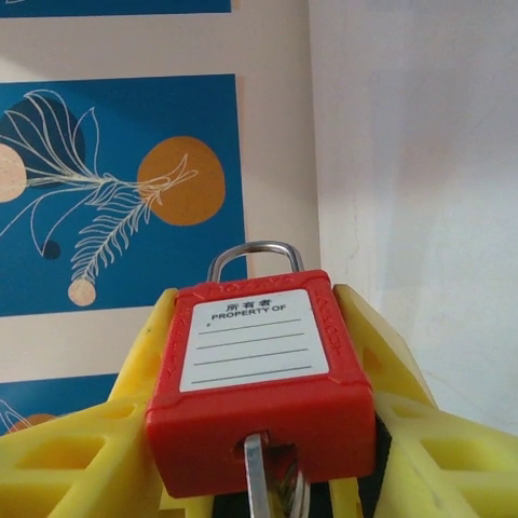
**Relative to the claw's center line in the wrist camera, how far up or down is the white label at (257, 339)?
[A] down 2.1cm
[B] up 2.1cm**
[B] up 2.1cm

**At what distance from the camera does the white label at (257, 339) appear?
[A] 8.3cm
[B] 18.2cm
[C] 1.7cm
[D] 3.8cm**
[A] 8.3cm

